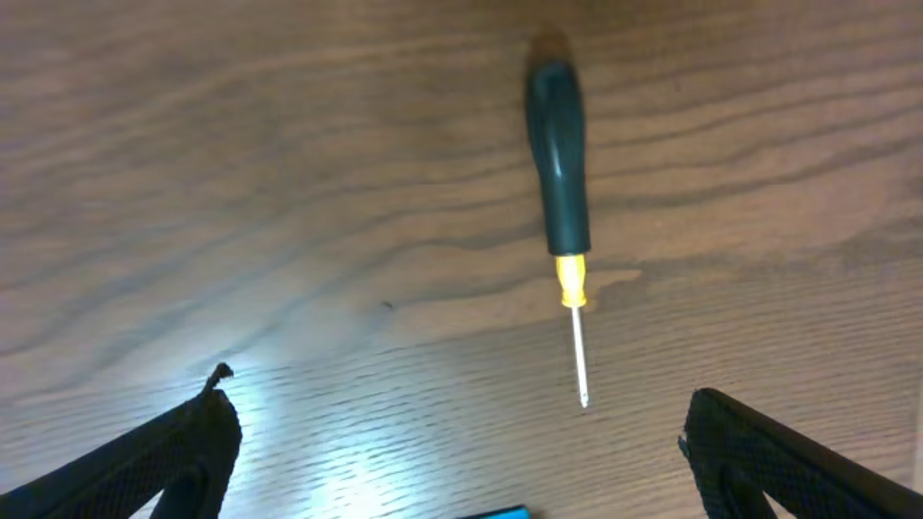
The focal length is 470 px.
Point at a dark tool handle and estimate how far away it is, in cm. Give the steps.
Pixel: (553, 88)
Endpoints: (547, 62), (574, 254)
Size in the image = √((574 - 547)² + (254 - 62)²) = 194 px
Physical size ≈ 7.5 cm
Depth = focal length × physical size / size in the image = 470 × 7.5 / 194 = 18.2 cm
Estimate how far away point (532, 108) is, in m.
0.18
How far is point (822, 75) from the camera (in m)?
0.20
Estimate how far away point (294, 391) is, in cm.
20.3
